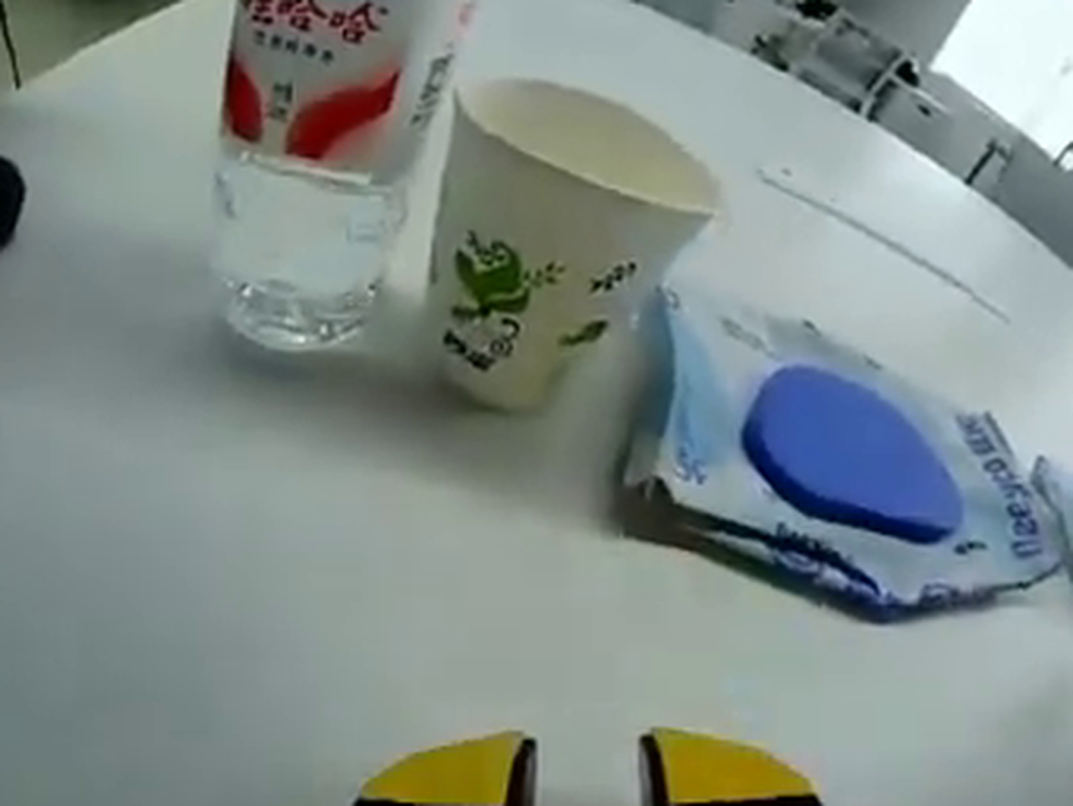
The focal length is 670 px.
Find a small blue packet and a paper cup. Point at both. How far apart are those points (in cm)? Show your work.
Small blue packet: at (700, 495), depth ~ 18.8 cm
Paper cup: at (574, 199), depth ~ 13.9 cm
Difference in the image plane ~ 7.6 cm
Depth difference = 18.8 - 13.9 = 4.9 cm
Straight-line distance = sqrt(difference in the image plane**2 + depth difference**2) = sqrt(7.6**2 + 4.9**2) = 9.0 cm
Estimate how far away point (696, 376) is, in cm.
22.1
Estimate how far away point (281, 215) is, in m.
0.142
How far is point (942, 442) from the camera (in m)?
0.278
